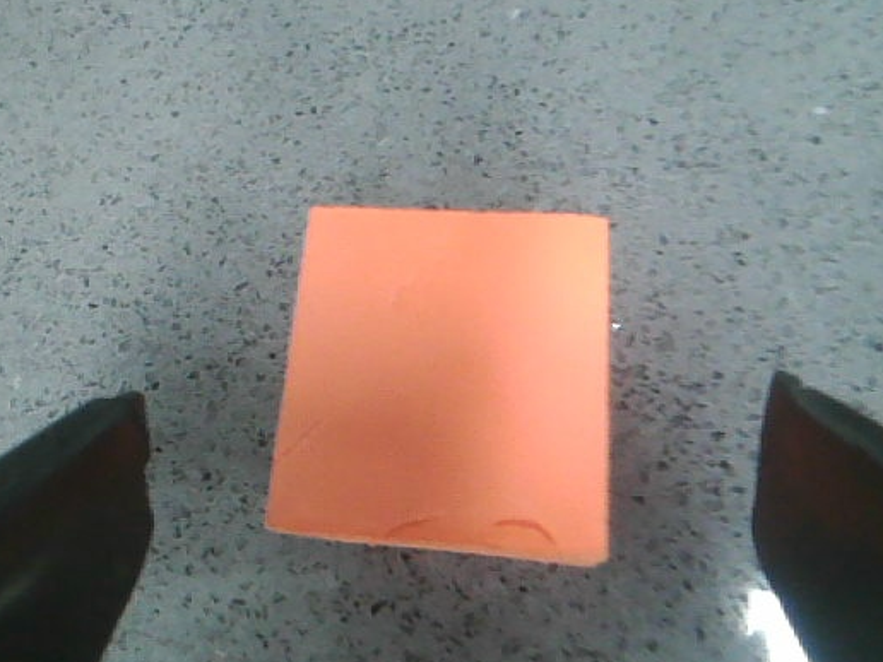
Q1. The orange cube at (444, 414) less wide than 3 centimeters?
A1. nope

Q2. Find the distance between the orange cube at (444, 414) and the camera. (Unit: cm) Reply in plain English.
A2. Maybe 15.1 centimeters.

